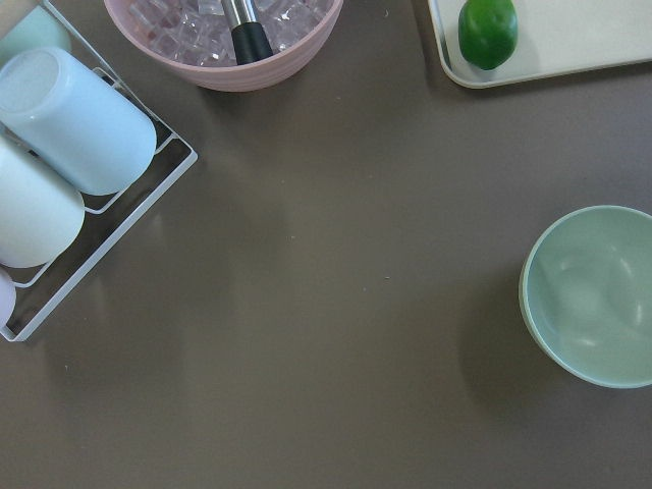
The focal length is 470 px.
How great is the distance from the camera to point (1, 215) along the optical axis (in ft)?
0.980

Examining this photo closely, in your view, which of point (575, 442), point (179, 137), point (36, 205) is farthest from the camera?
point (179, 137)

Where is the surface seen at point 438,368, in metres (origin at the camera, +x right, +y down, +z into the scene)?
(0.093, 0.100, 0.393)

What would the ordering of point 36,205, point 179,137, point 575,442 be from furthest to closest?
point 179,137 > point 575,442 > point 36,205

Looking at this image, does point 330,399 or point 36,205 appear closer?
point 36,205

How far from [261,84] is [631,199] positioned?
1.091 ft

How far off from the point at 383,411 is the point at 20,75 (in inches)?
13.65

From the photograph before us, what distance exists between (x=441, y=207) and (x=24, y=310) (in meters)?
0.376

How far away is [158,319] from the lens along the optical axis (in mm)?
409

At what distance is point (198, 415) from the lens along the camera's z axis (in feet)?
1.292

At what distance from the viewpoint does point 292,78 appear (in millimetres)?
443

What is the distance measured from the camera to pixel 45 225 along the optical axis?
12.64 inches

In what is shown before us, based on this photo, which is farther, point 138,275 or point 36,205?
point 138,275

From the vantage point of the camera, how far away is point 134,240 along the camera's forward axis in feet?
1.383

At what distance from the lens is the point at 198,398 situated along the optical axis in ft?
1.299

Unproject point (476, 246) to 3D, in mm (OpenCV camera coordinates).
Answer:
(129, -1, 410)

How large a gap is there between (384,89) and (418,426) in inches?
11.70

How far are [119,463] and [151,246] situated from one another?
0.182 m

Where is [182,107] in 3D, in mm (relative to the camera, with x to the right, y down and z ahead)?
(-134, -130, 442)

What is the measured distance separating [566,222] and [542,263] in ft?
0.148

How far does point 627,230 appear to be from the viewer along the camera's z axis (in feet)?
1.220

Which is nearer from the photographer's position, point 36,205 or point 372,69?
point 36,205

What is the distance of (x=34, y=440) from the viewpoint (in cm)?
39.5
